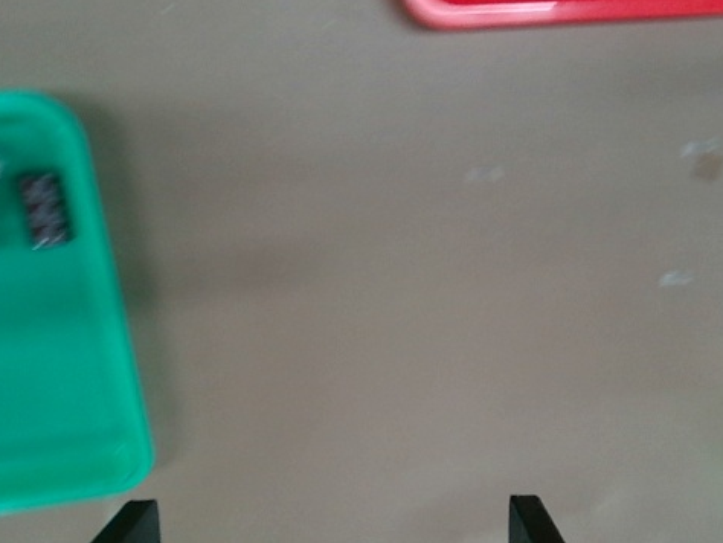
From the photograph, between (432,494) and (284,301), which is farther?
(432,494)

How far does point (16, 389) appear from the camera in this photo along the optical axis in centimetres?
48.6

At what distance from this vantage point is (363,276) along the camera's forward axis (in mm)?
517

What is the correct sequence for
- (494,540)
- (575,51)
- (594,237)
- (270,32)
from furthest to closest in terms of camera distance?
(494,540) > (594,237) > (575,51) > (270,32)

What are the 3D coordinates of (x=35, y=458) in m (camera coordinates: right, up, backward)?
(-0.282, -0.162, -0.511)

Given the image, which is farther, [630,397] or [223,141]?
[630,397]

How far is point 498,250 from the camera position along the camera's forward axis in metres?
0.536

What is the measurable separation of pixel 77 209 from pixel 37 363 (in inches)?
5.67

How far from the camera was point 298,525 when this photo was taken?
607mm

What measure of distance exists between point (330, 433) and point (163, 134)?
312mm

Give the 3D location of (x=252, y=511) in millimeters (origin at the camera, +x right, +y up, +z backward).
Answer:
(-109, -241, -588)

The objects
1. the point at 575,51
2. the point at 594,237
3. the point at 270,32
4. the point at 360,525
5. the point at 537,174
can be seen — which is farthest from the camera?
the point at 360,525

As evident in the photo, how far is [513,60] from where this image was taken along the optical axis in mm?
473

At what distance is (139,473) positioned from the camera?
509 millimetres

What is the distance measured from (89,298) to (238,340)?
0.124 metres

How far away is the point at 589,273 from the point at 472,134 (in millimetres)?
189

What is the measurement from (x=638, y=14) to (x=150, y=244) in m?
0.424

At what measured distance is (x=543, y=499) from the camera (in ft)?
2.194

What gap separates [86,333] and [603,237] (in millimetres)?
465

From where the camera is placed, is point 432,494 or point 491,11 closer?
point 491,11

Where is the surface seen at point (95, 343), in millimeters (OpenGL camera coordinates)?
(-217, -59, -485)

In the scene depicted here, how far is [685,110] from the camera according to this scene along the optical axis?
52.2 cm

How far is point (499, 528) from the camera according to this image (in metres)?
0.672
